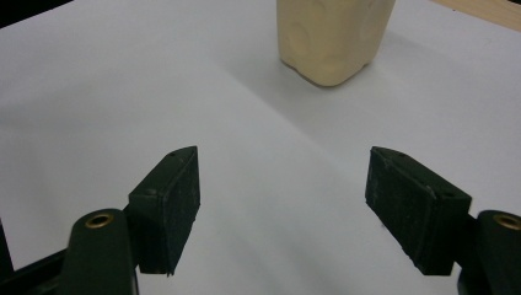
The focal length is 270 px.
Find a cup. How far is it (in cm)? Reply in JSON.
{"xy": [332, 37], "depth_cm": 20.7}
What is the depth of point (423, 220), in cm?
7.2
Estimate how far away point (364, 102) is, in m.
0.25
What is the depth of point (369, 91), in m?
0.25
